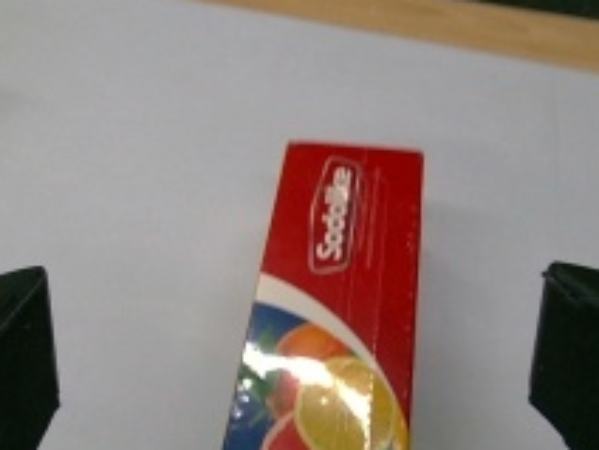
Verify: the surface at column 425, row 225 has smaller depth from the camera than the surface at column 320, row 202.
no
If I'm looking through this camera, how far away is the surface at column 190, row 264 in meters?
I'd say 0.271 m.
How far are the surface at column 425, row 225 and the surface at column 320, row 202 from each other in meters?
It's about 0.079 m.
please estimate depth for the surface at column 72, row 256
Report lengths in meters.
0.272 m from the camera.
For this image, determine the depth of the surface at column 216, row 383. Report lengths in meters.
Its depth is about 0.237 m.
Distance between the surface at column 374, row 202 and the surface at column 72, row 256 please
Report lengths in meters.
It's about 0.141 m.
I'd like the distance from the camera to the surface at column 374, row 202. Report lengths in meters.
Close to 0.224 m.
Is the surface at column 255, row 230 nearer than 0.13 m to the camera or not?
no
